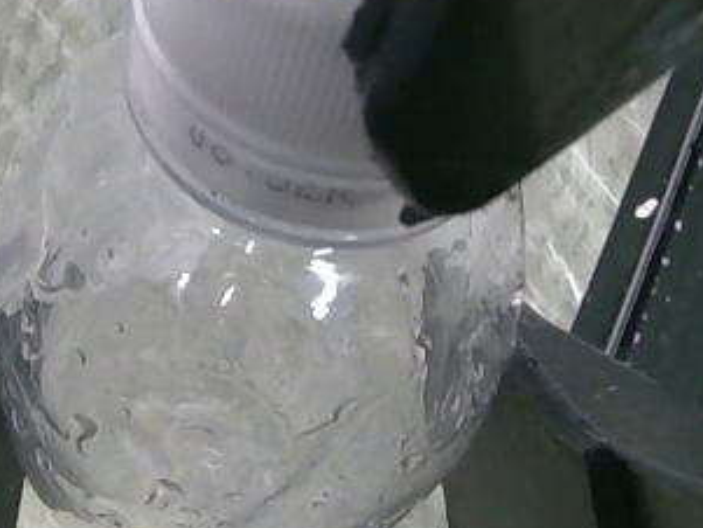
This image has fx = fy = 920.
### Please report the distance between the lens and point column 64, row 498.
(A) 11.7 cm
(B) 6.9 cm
(A)

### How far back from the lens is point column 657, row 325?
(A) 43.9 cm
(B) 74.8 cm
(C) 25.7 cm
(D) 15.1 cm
(A)

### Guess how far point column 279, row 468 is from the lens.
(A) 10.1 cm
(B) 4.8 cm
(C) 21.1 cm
(A)

